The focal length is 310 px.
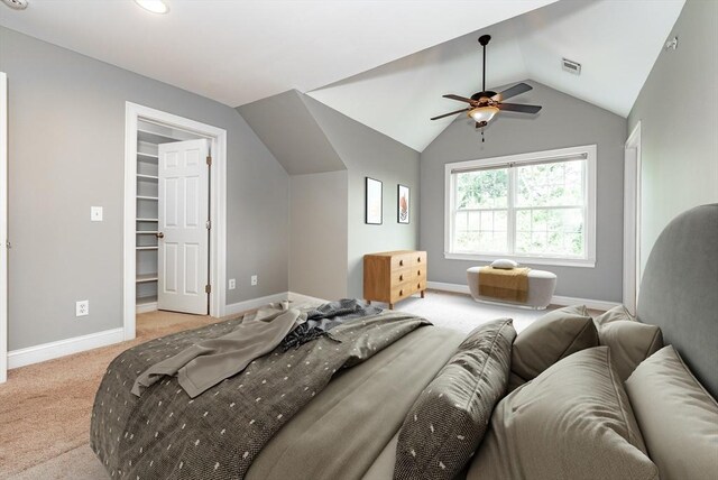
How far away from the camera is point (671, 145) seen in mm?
2188

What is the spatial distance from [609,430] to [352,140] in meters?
4.08

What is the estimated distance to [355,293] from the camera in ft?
14.0

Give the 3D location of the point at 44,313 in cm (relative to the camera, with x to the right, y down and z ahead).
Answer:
(-257, 60, 254)

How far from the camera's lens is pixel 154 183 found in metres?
4.35

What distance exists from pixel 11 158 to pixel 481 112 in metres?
4.07

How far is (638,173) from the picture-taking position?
322 centimetres

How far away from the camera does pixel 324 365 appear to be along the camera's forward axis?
111 centimetres

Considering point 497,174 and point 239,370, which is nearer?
point 239,370

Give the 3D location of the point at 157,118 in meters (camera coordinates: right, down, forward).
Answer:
(-2.06, -1.24, 3.18)

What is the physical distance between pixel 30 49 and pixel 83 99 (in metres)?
0.42

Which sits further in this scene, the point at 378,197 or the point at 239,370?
the point at 378,197

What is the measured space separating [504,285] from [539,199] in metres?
1.63

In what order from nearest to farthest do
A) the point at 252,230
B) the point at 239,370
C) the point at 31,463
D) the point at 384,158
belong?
the point at 239,370
the point at 31,463
the point at 252,230
the point at 384,158

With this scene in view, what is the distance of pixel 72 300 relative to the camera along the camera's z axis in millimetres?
2684

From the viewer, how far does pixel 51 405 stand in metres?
1.91

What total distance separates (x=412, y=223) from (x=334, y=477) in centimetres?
518

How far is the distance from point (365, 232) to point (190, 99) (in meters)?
2.64

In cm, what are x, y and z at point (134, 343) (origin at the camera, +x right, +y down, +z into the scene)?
(-212, 98, 294)

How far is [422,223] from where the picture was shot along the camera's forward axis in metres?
5.91

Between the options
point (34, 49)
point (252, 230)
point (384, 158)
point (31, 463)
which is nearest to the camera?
point (31, 463)

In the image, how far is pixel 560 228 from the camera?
467 cm

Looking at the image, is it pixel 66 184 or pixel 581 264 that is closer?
pixel 66 184
